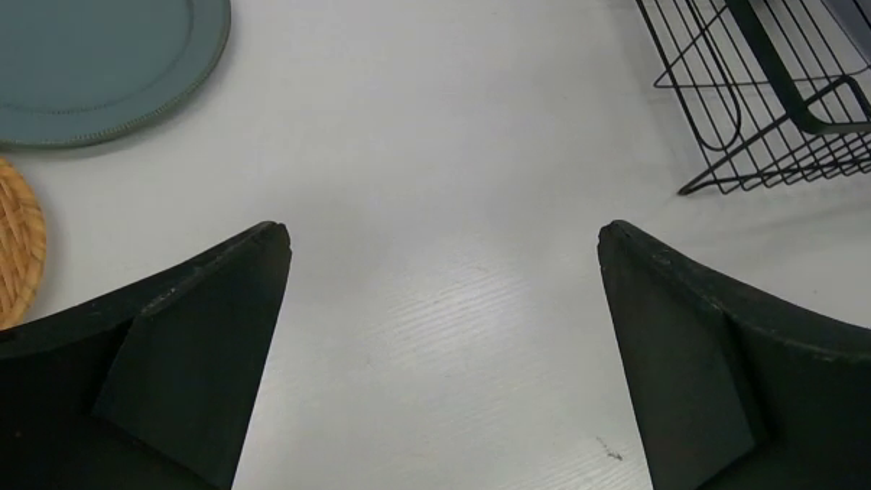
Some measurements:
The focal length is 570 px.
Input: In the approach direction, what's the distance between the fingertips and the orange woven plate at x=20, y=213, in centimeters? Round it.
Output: 11cm
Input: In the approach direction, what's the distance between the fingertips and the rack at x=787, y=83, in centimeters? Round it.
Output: 20cm
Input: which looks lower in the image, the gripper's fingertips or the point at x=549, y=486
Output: the point at x=549, y=486
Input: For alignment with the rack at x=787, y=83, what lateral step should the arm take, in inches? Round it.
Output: right: 9in
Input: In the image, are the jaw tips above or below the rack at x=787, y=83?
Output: below
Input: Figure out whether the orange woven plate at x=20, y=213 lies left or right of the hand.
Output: left
